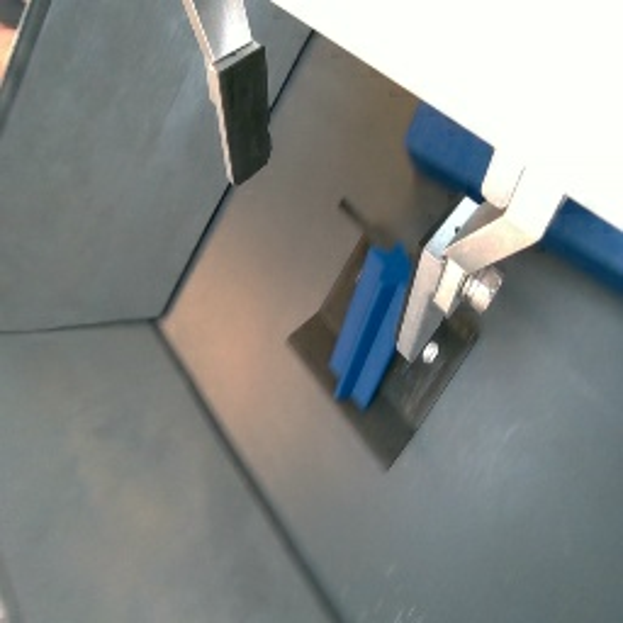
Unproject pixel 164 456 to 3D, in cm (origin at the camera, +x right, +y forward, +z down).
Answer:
(-14.3, 38.6, 11.1)

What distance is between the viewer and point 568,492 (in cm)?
27.6

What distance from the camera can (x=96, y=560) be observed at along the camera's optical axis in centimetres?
33.6

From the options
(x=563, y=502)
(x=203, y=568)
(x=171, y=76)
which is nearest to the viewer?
(x=563, y=502)

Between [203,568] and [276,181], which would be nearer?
[203,568]

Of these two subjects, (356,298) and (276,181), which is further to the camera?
(276,181)

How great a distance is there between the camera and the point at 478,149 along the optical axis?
0.27 meters

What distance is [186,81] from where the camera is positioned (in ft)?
1.25

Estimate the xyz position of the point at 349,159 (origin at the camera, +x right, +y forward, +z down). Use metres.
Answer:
(0.043, 0.366, -0.110)

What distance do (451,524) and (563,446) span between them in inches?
3.76

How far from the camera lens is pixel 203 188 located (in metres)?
0.41

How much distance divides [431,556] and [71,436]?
1.164 ft

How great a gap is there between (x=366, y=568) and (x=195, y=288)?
0.926ft

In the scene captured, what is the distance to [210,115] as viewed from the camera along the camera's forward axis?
0.39 meters

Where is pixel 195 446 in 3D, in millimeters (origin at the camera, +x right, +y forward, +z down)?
(-113, 394, 106)

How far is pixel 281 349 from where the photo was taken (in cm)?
38.6

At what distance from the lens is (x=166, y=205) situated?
0.41 metres

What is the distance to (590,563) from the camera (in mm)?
269

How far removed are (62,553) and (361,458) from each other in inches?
10.83

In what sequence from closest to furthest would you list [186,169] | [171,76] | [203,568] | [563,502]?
[563,502] → [203,568] → [171,76] → [186,169]

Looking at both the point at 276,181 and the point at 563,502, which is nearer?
the point at 563,502

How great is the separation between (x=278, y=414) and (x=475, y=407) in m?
0.18

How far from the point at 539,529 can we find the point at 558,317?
121 millimetres
